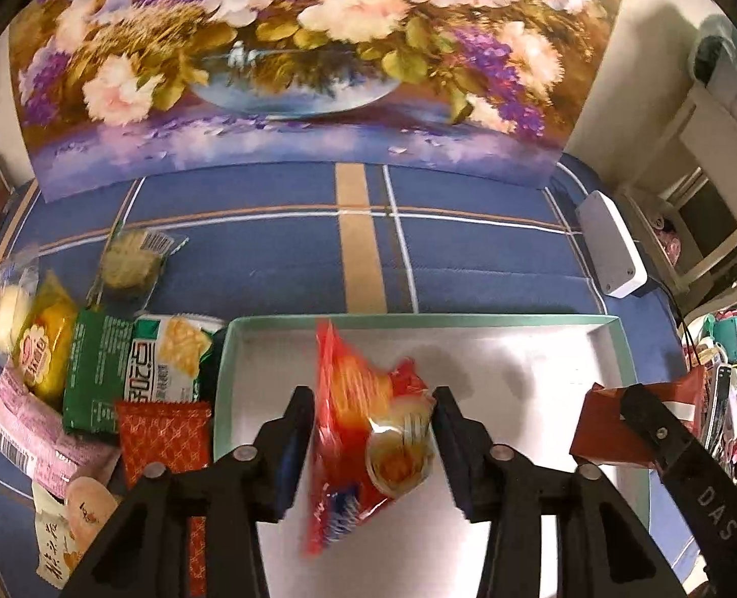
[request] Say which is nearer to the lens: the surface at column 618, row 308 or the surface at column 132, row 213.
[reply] surface at column 132, row 213
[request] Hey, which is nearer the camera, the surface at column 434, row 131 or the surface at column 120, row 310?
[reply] surface at column 120, row 310
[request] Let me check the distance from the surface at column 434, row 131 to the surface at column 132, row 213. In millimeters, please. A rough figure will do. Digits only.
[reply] 280
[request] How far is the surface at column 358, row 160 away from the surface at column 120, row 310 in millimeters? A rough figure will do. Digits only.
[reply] 234
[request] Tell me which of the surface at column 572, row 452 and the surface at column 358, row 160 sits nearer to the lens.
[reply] surface at column 572, row 452
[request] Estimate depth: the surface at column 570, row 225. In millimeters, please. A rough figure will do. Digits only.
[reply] 291
